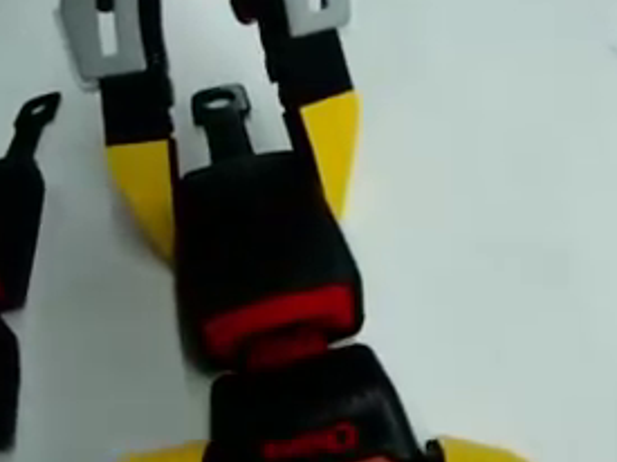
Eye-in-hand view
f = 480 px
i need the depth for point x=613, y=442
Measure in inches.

4.6 inches

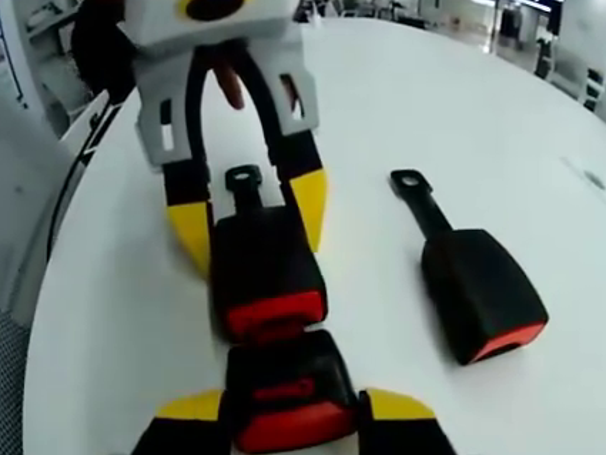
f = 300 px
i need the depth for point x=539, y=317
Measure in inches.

4.2 inches

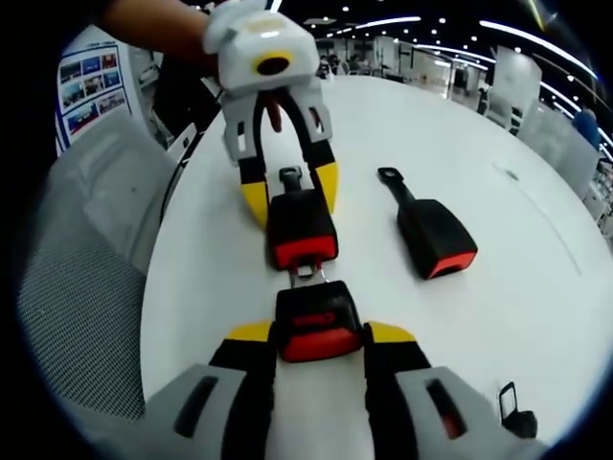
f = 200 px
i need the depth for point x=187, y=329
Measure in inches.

4.9 inches

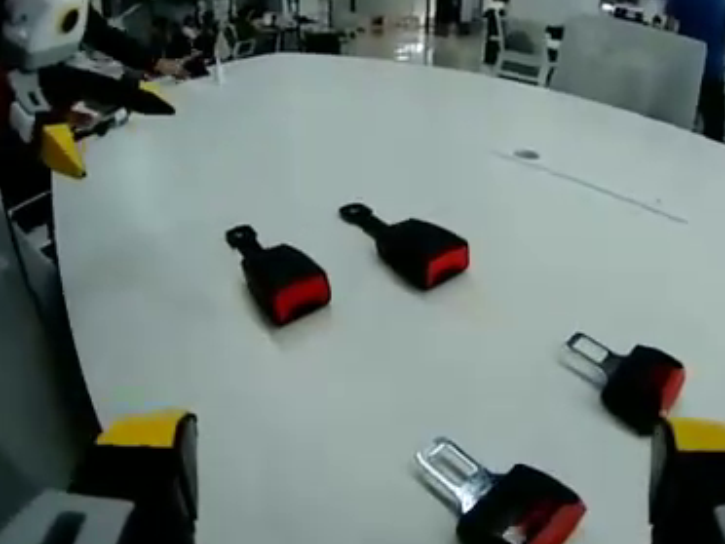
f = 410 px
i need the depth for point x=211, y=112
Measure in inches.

33.0 inches

